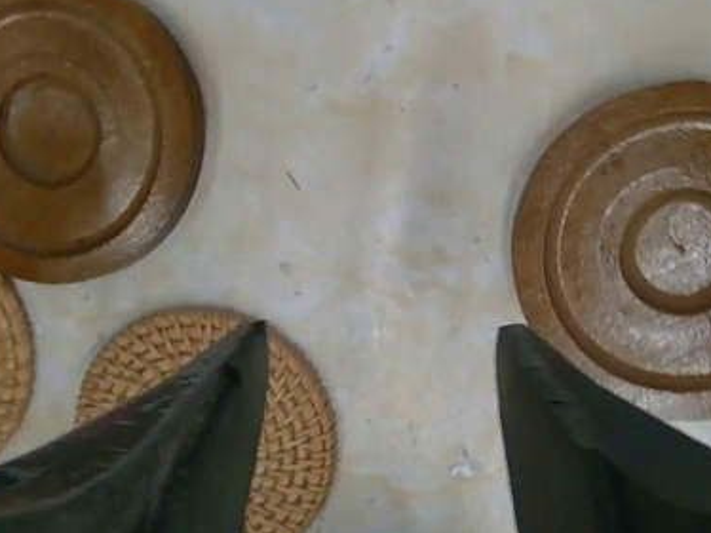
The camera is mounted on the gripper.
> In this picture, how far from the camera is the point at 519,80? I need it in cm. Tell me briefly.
The range from the camera to the point at 519,80 is 24.2 cm.
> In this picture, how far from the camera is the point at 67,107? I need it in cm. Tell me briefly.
The range from the camera to the point at 67,107 is 26.5 cm.
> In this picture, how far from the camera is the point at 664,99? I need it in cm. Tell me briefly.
The range from the camera to the point at 664,99 is 22.4 cm.
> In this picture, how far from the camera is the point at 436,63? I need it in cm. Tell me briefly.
The range from the camera to the point at 436,63 is 24.6 cm.
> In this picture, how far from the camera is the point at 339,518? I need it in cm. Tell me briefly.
The range from the camera to the point at 339,518 is 28.1 cm.
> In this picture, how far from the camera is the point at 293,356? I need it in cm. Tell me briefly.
The range from the camera to the point at 293,356 is 26.9 cm.
